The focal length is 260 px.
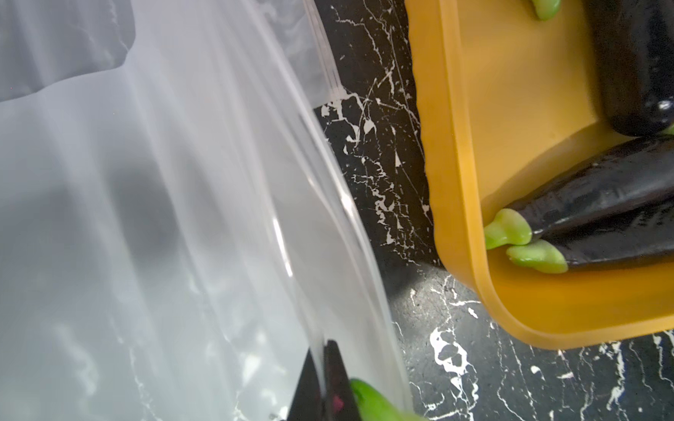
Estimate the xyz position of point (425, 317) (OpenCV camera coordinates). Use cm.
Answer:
(6.9, 7.9, 20.6)

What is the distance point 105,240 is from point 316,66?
7.17 inches

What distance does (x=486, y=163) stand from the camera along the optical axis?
0.201m

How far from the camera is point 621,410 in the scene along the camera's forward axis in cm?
23.9

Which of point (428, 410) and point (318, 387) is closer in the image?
point (318, 387)

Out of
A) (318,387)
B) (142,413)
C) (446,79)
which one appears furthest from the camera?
(142,413)

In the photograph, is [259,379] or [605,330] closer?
[605,330]

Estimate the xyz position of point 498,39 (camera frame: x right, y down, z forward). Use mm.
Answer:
(120, -119, 197)

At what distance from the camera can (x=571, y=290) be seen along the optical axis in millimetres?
178

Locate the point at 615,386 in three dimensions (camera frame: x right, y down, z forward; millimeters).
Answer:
(242, 143, 237)

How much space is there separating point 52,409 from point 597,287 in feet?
1.224

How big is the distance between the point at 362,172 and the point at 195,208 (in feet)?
0.396

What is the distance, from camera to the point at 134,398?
172 mm

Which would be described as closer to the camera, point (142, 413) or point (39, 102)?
point (39, 102)

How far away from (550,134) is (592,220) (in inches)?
2.64

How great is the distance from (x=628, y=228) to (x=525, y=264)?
0.070 metres

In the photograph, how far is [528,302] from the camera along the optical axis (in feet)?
0.555

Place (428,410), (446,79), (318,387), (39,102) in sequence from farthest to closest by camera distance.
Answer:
(428,410)
(39,102)
(446,79)
(318,387)

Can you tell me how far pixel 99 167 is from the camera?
15.9cm

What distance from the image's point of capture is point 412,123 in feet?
0.647

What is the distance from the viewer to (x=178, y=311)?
0.566 feet

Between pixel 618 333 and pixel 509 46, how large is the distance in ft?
0.608

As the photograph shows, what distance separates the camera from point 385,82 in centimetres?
19.3
